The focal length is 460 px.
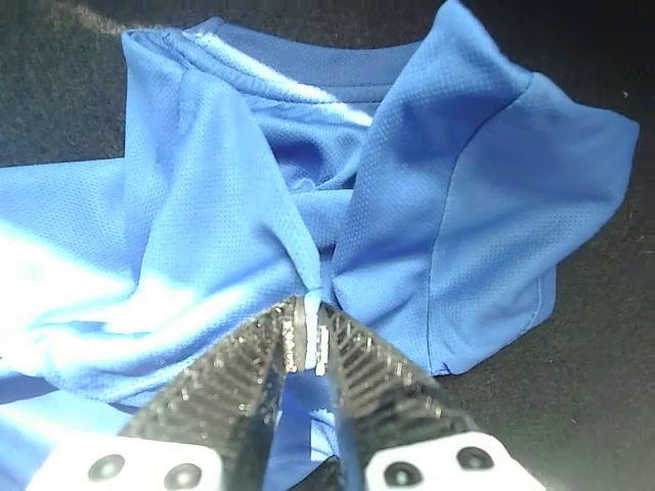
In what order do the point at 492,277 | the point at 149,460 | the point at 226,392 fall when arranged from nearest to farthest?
the point at 149,460
the point at 226,392
the point at 492,277

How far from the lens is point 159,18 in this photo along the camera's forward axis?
0.672 feet

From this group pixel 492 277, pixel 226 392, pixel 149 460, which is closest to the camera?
pixel 149 460

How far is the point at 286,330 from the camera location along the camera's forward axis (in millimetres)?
125

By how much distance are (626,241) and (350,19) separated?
6.05 inches

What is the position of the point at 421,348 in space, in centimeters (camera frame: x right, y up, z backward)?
(3.7, -4.1, -17.7)

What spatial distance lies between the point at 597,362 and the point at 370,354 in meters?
0.147

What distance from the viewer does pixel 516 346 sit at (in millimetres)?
205

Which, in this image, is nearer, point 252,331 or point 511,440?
point 252,331

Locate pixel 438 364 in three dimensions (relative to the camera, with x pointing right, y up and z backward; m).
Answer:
(0.044, -0.048, -0.177)

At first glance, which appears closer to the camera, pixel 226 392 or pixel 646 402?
pixel 226 392

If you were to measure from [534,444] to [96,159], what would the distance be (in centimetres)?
23.2

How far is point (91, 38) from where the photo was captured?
207 mm

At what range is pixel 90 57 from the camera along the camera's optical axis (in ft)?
0.682

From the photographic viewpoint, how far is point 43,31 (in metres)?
0.208

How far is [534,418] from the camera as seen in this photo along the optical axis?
0.206 metres

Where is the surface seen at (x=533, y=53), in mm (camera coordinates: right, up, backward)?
(91, 80, -200)

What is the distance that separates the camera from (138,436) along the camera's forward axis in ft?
0.270

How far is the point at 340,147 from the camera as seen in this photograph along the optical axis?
0.183 meters

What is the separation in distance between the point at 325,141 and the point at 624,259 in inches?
5.49

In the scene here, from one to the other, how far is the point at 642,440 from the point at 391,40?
0.208m

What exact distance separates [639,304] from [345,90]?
158 millimetres
